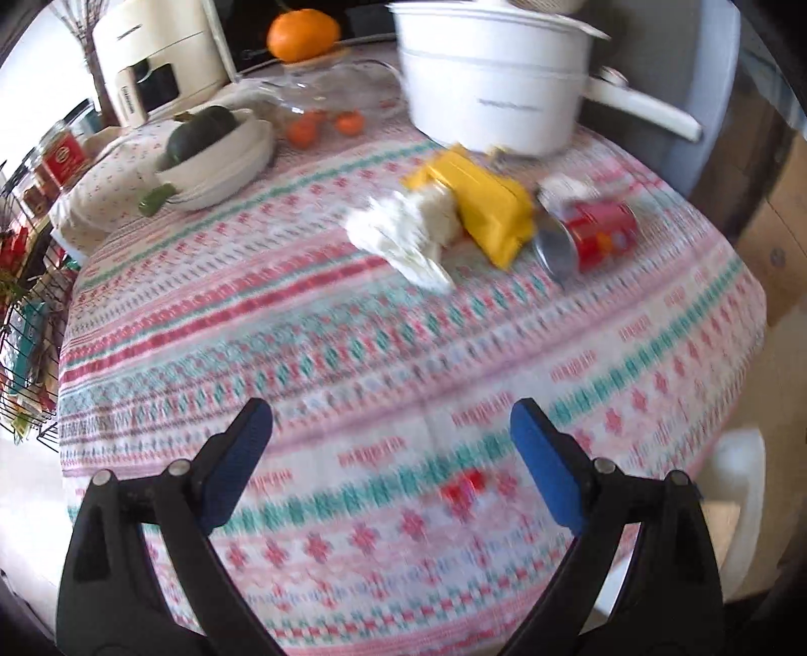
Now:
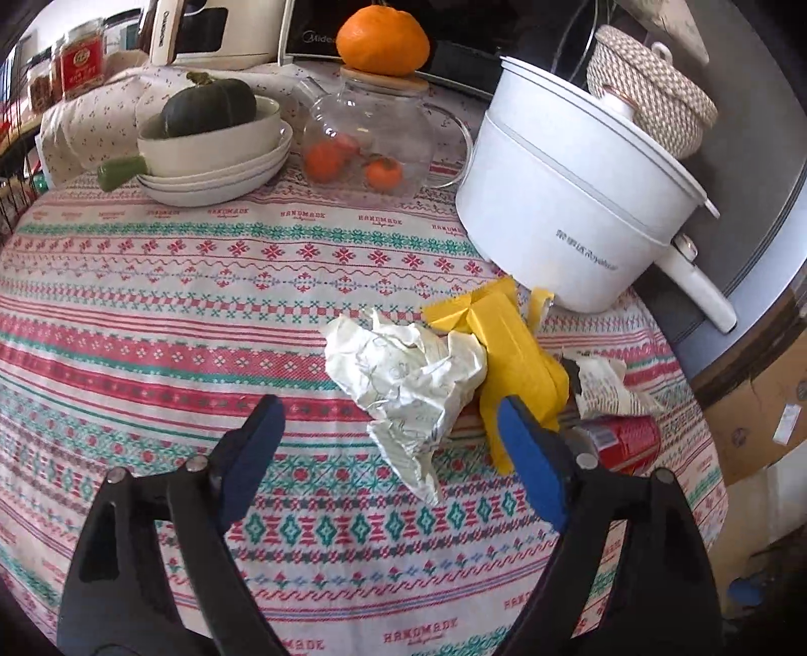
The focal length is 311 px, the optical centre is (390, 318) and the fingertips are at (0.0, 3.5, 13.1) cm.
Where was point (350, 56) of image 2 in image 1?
[285, 55]
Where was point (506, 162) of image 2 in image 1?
[424, 73]
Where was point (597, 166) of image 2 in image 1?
[490, 46]
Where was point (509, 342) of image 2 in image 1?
[465, 177]
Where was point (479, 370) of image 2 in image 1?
[446, 196]
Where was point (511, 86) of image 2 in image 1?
[404, 23]
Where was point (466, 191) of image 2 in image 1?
[412, 107]
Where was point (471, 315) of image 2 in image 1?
[432, 171]
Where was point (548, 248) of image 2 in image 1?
[482, 115]
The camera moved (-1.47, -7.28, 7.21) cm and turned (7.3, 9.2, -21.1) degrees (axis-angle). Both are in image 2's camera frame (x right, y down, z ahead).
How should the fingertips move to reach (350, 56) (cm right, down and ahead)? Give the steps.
Same point in image 1: (285, 55)
Lens distortion: too large to triangulate
Estimated depth ~ 18.5 cm
Right of the camera ~ -3.3 cm
Down from the camera ~ -21.4 cm
From the fingertips = (right, down, depth) - fingertips = (-3.3, -21.4, 18.5) - (0.0, 3.5, 13.1) = (-3.3, -24.9, 5.4) cm
Between the fingers? no
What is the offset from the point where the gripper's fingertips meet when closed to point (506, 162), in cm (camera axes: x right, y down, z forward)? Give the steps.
Same point in image 1: (424, 73)
Lens distortion: too large to triangulate
Estimated depth ~ 20.6 cm
Right of the camera ~ 8.9 cm
Down from the camera ~ -12.0 cm
From the fingertips = (right, down, depth) - fingertips = (8.9, -12.0, 20.6) - (0.0, 3.5, 13.1) = (8.9, -15.5, 7.5) cm
Between the fingers? no
